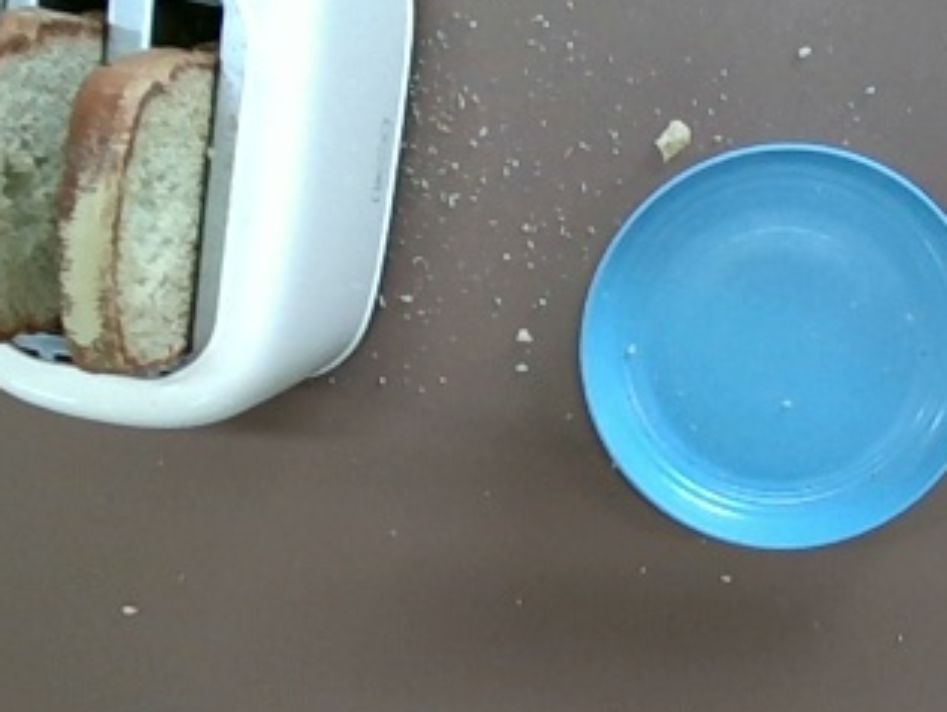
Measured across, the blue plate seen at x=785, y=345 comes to 198 mm.
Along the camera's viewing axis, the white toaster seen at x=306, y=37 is 418 mm out.
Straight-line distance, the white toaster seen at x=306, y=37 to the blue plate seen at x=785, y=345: 275 mm.
